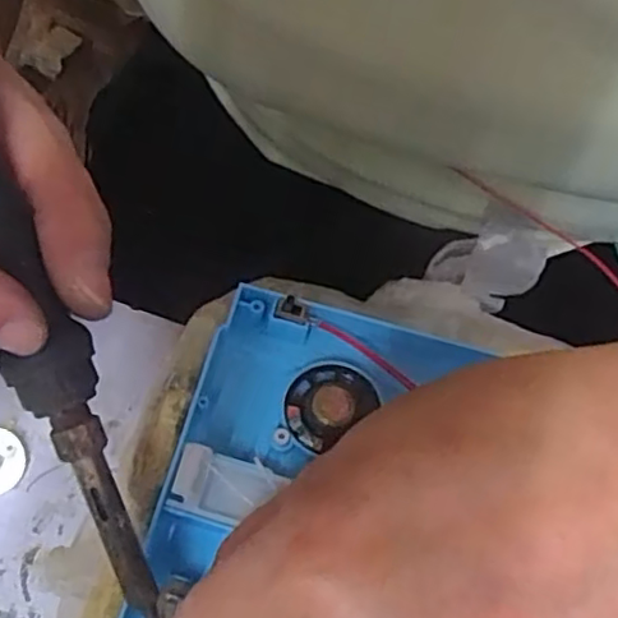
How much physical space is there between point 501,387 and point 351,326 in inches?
3.72

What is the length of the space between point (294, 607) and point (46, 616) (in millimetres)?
146

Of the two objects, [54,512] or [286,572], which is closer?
[286,572]

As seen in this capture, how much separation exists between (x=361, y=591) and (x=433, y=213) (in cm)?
23.4

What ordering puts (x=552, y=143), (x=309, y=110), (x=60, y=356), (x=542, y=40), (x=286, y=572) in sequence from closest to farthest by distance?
(x=286, y=572) → (x=60, y=356) → (x=542, y=40) → (x=552, y=143) → (x=309, y=110)

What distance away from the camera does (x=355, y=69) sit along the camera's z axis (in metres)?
0.236

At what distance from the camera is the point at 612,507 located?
13.4 centimetres

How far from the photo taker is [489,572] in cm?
12.3

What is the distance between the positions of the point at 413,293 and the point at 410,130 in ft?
0.170

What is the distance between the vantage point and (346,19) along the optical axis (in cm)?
22.4

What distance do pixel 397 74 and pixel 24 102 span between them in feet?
0.355

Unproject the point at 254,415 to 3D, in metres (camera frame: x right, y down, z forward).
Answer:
(-0.017, 0.034, 0.232)

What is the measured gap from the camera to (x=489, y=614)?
120mm

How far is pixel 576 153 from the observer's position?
234mm

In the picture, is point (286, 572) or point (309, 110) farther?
point (309, 110)

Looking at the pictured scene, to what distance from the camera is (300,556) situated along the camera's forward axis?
0.402 feet

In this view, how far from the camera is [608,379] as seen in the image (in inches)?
5.86

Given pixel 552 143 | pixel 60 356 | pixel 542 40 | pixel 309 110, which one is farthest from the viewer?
pixel 309 110

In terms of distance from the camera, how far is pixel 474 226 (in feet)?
1.072

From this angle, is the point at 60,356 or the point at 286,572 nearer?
the point at 286,572

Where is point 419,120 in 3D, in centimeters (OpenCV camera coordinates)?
(3.2, -5.7, 24.5)

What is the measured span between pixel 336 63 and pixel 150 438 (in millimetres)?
125

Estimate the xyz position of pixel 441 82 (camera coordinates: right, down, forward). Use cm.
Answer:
(3.6, -6.4, 23.0)
